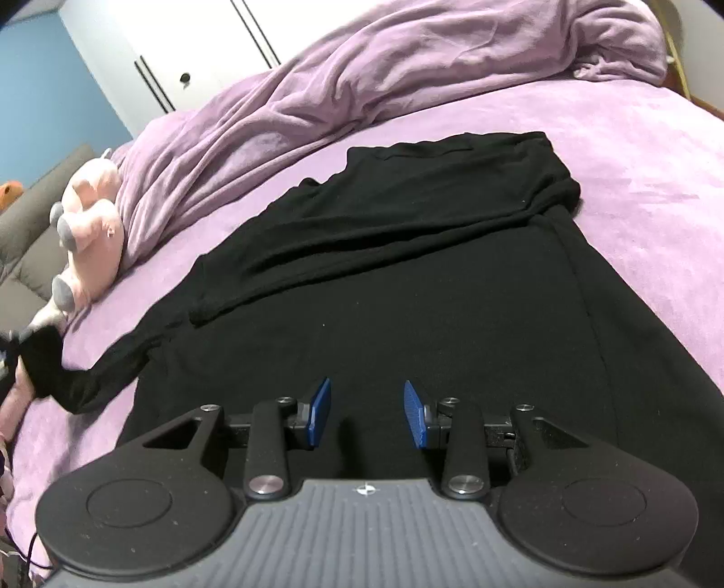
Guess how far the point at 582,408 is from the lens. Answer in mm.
About 116 mm.
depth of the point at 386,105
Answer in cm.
About 50.6 cm.
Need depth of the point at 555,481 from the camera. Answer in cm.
About 5.1 cm.
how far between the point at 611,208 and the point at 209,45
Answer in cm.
About 234.0 cm.
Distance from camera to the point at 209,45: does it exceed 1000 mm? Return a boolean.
True
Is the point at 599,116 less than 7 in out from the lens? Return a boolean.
False
